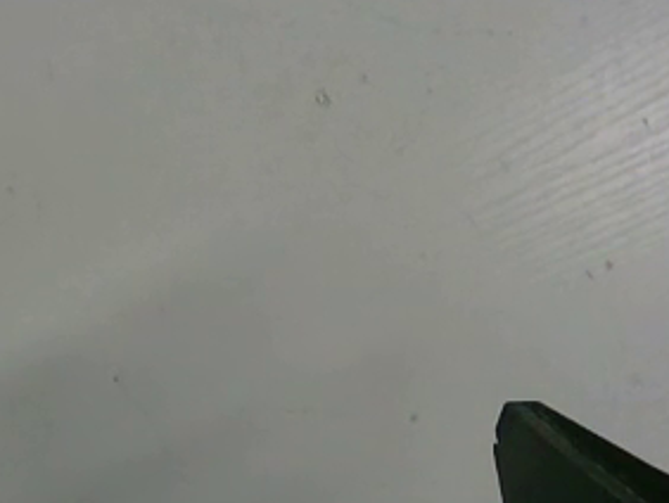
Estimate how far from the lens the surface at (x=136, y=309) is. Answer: 37.9cm.
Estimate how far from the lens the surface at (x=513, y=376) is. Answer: 36.5cm.
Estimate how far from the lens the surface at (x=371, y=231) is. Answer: 37.0cm.
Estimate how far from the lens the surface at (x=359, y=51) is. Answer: 37.0cm.
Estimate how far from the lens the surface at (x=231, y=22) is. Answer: 37.5cm.
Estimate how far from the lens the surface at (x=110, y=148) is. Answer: 38.0cm.
